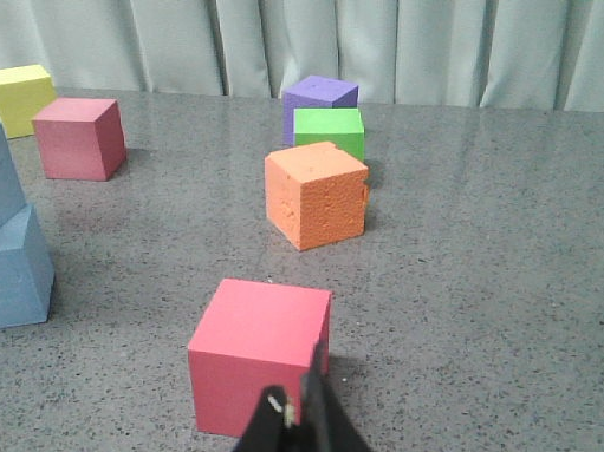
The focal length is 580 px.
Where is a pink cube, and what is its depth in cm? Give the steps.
Position in the image: (79, 130)
Edge pixels: (37, 139), (123, 139)
Apparent size = 123 - 37 = 86 px
Physical size: about 8.2 cm
Depth = focal length * physical size / apparent size = 580 * 8.2 / 86 = 55.3 cm
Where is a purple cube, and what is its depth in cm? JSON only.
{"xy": [316, 91], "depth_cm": 60.0}
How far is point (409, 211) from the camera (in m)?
0.514
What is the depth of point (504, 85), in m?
0.715
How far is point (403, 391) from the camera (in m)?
0.337
